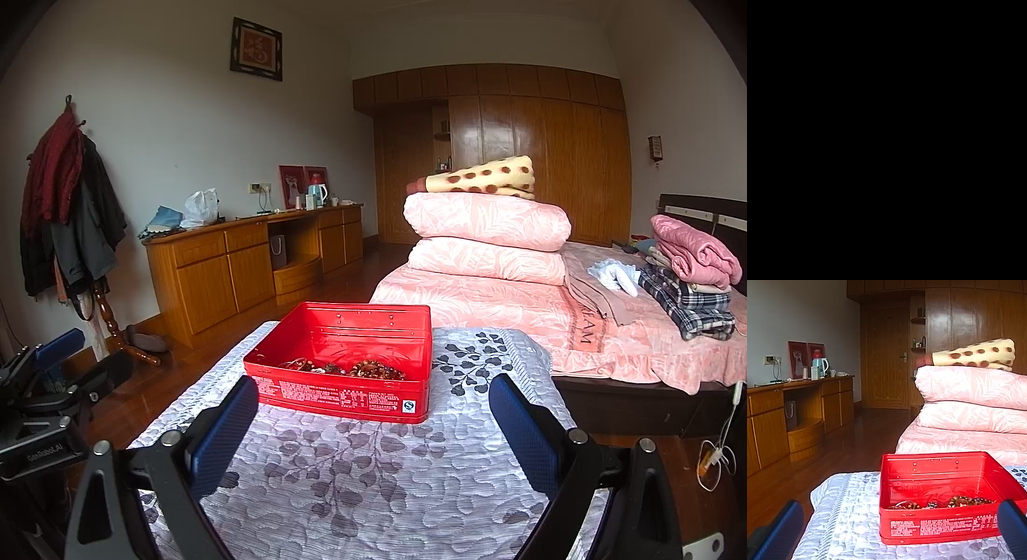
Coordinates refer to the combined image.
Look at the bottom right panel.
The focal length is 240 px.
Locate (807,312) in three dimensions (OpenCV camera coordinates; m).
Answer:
(-1.051, -1.415, 2.729)

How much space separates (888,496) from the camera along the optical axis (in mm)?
473

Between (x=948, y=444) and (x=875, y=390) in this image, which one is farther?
(x=875, y=390)

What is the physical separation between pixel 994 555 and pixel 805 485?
4.956ft

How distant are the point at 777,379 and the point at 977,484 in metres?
2.378

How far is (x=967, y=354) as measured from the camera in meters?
1.122

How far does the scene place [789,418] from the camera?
198.9 centimetres

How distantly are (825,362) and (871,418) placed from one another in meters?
1.326

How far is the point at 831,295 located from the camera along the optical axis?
3232 millimetres

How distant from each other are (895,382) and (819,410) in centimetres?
205.9

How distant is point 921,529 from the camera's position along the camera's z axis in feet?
1.048

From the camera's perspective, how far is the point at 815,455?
6.937 feet

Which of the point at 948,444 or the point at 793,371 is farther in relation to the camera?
the point at 793,371

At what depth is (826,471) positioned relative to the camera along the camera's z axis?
1.803 meters

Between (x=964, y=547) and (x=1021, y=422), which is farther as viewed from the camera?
(x=1021, y=422)

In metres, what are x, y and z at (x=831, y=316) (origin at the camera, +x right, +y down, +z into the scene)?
(-0.865, -1.593, 3.305)

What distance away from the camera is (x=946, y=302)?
325.4 cm
